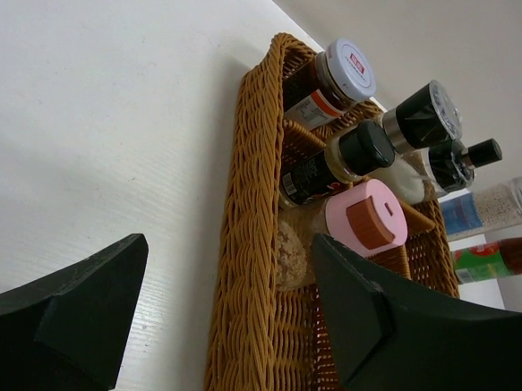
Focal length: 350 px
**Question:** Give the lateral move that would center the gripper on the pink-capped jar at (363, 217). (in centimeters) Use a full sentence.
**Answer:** The off-center distance of the pink-capped jar at (363, 217) from the gripper centerline is 8.2 cm right.

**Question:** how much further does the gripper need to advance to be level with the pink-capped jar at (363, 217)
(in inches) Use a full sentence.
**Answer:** Only counting the approach direction, the pink-capped jar at (363, 217) is forward of the fingertip plane by 1.9 in.

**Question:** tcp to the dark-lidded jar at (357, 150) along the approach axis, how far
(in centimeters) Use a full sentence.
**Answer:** The approach depth from the fingertips to the dark-lidded jar at (357, 150) is about 11.6 cm.

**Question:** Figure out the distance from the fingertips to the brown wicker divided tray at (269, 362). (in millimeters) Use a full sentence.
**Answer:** The brown wicker divided tray at (269, 362) lies roughly 88 mm from the fingertips.

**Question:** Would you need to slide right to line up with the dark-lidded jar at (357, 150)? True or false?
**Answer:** true

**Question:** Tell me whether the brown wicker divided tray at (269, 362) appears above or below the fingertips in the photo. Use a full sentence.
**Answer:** The brown wicker divided tray at (269, 362) appears below the fingertips in the photo.

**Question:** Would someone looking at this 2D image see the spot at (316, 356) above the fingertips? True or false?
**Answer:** False.

